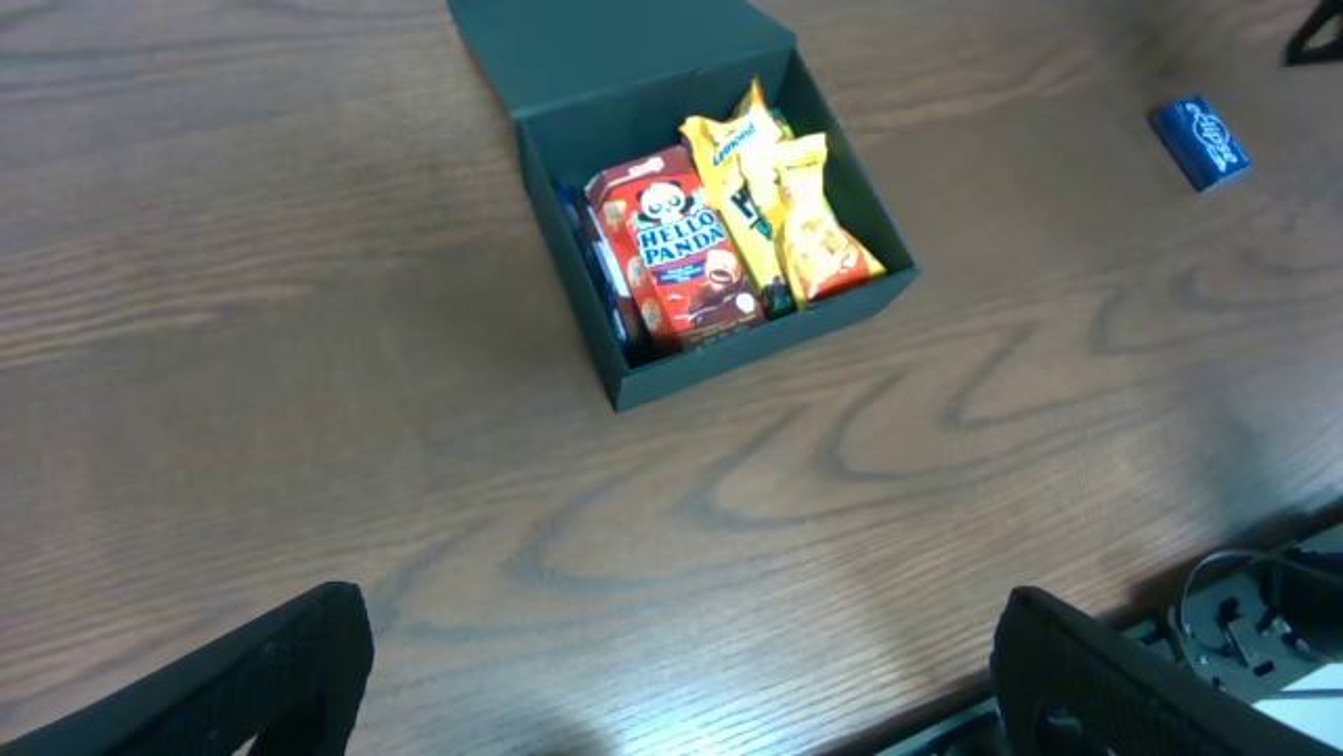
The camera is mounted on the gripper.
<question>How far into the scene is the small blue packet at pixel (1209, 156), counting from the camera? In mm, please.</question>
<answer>545 mm</answer>
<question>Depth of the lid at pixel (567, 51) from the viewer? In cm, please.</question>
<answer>45.2 cm</answer>
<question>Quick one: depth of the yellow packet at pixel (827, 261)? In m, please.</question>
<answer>0.436 m</answer>
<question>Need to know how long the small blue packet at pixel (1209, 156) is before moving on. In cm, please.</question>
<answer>7.7 cm</answer>
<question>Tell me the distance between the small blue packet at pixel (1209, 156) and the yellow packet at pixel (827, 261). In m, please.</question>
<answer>0.367 m</answer>
